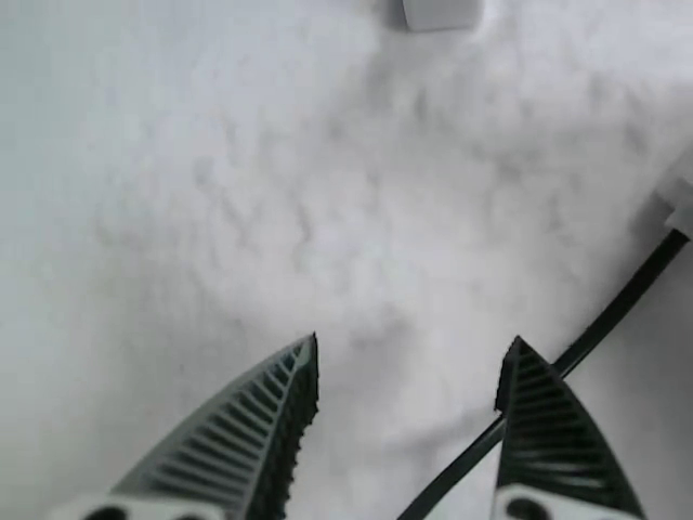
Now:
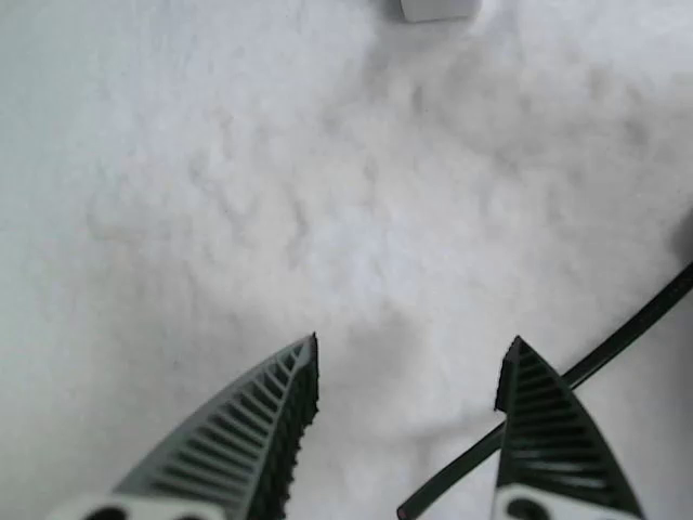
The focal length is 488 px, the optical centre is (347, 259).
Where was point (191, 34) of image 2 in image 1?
[197, 42]
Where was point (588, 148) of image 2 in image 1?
[588, 154]
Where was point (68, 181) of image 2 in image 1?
[76, 186]
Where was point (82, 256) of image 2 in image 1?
[89, 259]
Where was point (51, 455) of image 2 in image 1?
[56, 457]
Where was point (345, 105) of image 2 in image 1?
[349, 112]
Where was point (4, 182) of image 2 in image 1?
[13, 187]
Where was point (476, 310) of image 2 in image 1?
[478, 313]
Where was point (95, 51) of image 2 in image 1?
[104, 59]
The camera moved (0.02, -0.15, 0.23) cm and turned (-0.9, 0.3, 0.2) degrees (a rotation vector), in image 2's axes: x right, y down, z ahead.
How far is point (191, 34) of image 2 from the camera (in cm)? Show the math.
Match in image 1: (197, 42)
Lens distortion: small
Corrected for the turn = (197, 42) rotated by (0.9, -0.3, -0.2) degrees = (192, 33)
Parallax in x = 192 − 191 = 1 px, too small to triangulate
Depth ≈ 21.5 cm
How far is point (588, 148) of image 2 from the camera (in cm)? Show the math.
Match in image 1: (588, 154)
Lens distortion: small
Corrected for the turn = (588, 154) rotated by (0.9, -0.3, -0.2) degrees = (585, 145)
Parallax in x = 585 − 588 = -3 px, too small to triangulate
Depth ≈ 16.6 cm
